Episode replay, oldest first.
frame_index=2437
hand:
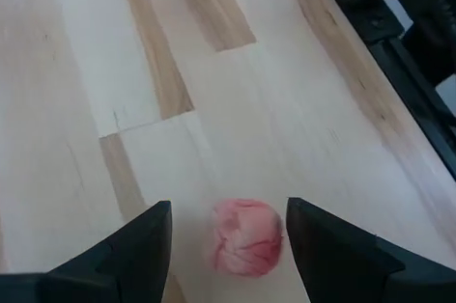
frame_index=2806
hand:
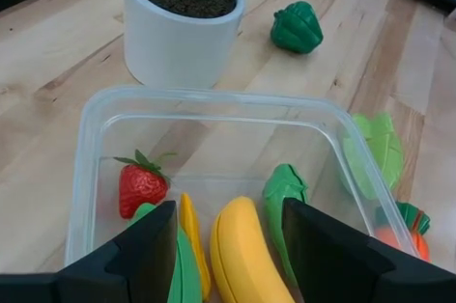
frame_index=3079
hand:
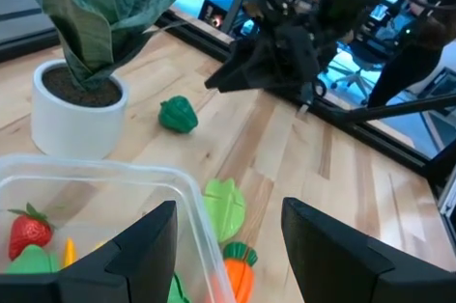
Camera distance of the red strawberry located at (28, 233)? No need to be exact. 236 millimetres.
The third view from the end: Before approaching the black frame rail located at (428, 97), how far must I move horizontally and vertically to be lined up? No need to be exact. Right: 102 millimetres; up: 32 millimetres.
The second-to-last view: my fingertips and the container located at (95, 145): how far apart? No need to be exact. 82 millimetres.
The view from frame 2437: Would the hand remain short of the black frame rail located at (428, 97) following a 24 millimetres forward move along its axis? Yes.
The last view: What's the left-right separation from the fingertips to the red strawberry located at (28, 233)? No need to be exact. Left: 140 millimetres.
